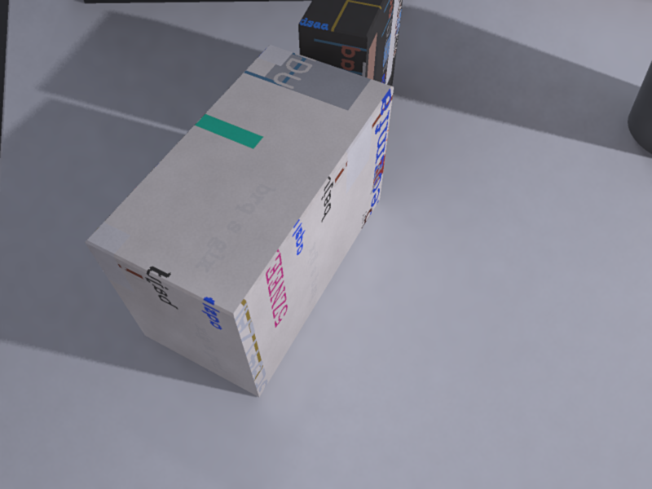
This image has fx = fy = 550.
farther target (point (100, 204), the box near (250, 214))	Point (100, 204)
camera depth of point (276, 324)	0.214 metres
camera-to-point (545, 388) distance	0.236 metres
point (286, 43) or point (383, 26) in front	Point (383, 26)
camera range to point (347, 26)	0.234 metres
